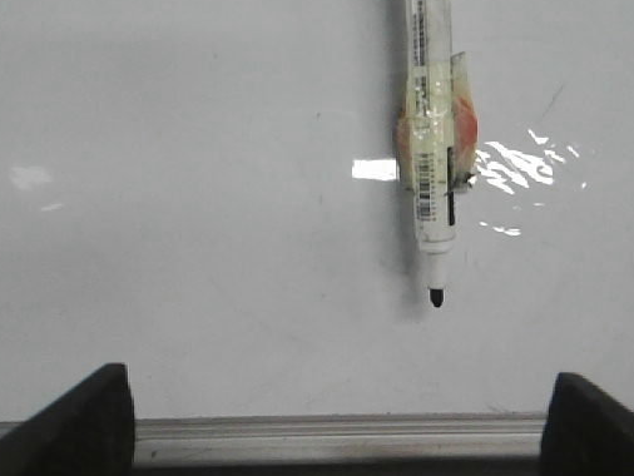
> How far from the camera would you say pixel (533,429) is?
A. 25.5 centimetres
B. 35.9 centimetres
A. 25.5 centimetres
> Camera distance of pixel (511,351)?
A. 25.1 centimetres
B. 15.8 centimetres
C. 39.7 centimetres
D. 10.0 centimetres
A. 25.1 centimetres
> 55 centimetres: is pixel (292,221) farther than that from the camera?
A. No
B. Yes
A. No
